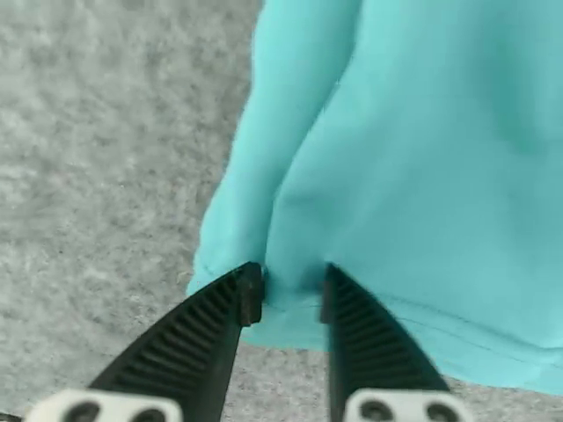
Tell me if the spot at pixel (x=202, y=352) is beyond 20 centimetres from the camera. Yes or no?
No.

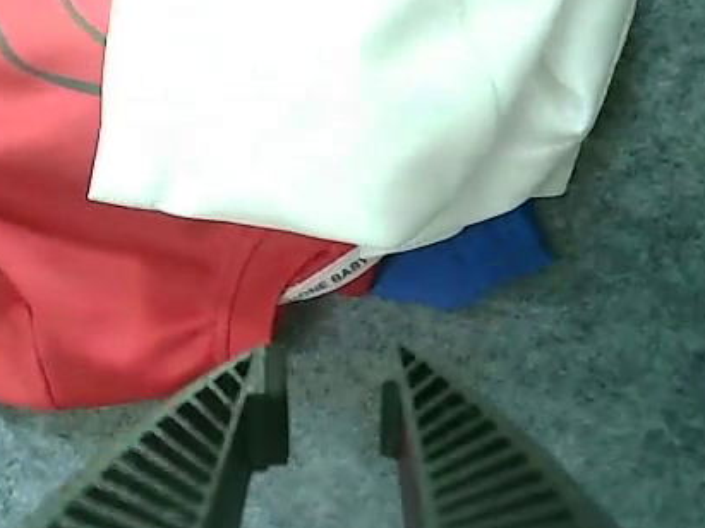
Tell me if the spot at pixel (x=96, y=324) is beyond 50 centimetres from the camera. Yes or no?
No.

